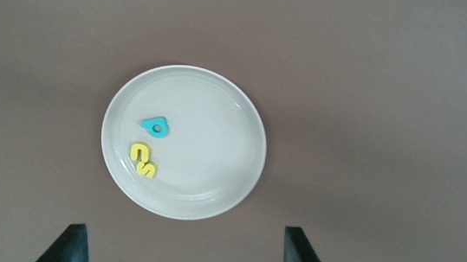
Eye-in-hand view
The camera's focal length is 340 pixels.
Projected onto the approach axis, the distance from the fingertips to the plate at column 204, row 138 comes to 254 mm.
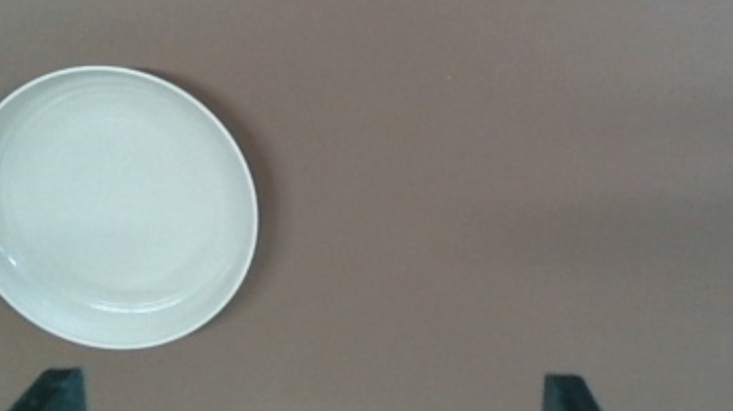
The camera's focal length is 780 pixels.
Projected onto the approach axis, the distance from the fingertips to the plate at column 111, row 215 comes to 370 mm.
